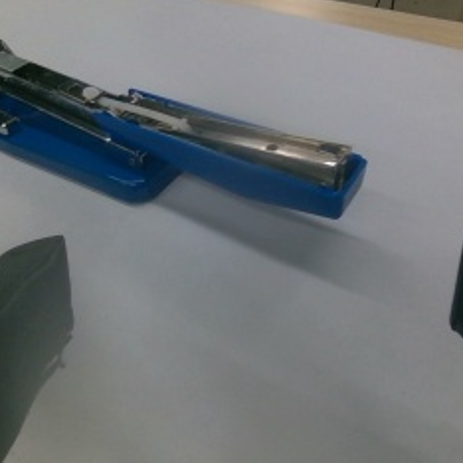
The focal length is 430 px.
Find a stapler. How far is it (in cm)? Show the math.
Location: (119, 141)
Endpoints: (138, 201), (170, 99)
Size in pixels = √((170 − 138)² + (201 − 99)²) = 107 px
Real size ≈ 4.7 cm
Distance from the camera = focal length × real size ÷ size in pixels = 430 × 4.7 ÷ 107 = 18.9 cm
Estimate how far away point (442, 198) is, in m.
0.183
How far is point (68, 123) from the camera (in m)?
0.201
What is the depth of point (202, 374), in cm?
13.4
